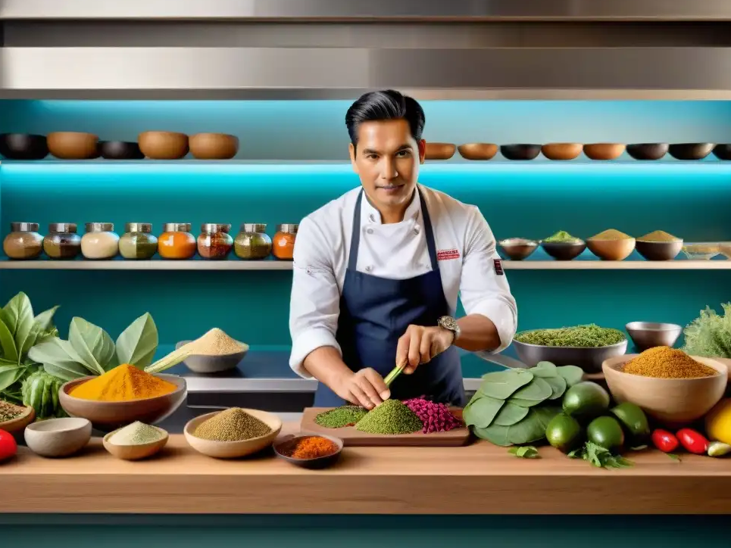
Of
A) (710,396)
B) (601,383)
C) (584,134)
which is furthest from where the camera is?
(584,134)

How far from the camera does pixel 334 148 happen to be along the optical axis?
388 cm

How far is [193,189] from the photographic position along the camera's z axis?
3910 mm

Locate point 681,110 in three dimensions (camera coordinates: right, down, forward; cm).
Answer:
(177, -91, 388)

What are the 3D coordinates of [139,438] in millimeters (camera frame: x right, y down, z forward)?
(-470, 342, 1445)

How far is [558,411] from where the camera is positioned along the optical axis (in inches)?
60.4

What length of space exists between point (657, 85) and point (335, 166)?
1.70 metres

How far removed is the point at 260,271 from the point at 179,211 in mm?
561

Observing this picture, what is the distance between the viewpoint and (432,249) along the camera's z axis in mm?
2423

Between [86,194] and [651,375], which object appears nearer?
[651,375]

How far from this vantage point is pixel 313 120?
387 centimetres

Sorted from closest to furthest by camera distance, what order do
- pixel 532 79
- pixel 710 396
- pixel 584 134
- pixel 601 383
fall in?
1. pixel 710 396
2. pixel 601 383
3. pixel 532 79
4. pixel 584 134

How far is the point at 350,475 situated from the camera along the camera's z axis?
4.46ft

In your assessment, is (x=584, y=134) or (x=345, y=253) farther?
(x=584, y=134)

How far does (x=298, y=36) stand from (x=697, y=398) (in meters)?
2.77

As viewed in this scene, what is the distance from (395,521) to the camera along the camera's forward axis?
1.40 m

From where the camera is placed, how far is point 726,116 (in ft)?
12.8

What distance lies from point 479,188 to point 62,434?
2.93m

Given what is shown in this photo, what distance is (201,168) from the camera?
12.7 ft

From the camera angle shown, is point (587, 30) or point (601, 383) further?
point (587, 30)

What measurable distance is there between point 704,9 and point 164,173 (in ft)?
9.47

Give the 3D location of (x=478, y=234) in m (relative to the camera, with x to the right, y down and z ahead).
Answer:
(0.40, -0.14, 2.44)

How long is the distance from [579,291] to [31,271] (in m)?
3.13
